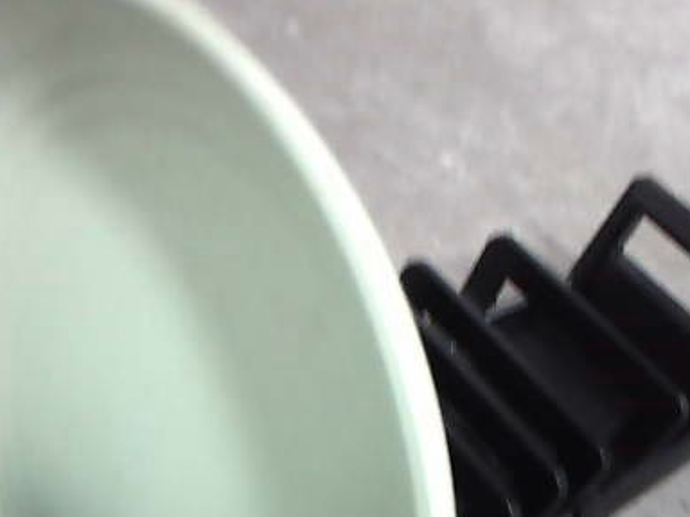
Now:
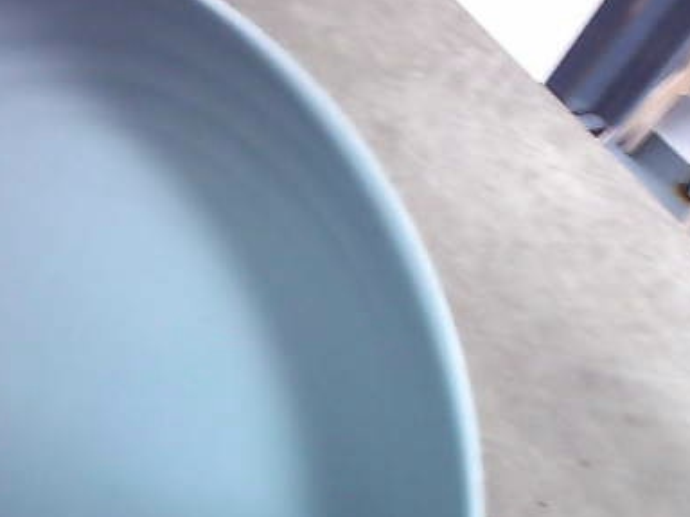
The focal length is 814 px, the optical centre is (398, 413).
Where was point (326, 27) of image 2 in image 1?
[621, 26]
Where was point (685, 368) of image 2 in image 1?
out of view
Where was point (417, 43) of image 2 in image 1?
out of view
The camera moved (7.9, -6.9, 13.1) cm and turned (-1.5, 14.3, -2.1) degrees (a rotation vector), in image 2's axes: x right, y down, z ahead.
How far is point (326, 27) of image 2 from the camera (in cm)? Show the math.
Match in image 1: (621, 26)
Lens distortion: small
Corrected for the turn = (621, 26) rotated by (1.5, -14.3, 2.1) degrees = (428, 19)
Shift in x = 428 - 326 = 102 px
Pixels from centre = 428 - 398 = 30 px
Depth = (focal length · move right - pixels from centre · move ahead) / shift = (814 · 7.9 - 30 · 13.1) / 102 = (6430.6 - 393) / 102 = 6037.6 / 102 = 59.2 cm
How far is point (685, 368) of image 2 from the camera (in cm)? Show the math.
Match in image 1: out of view, so can't triangulate
Depth by eye ≈ 57.4 cm
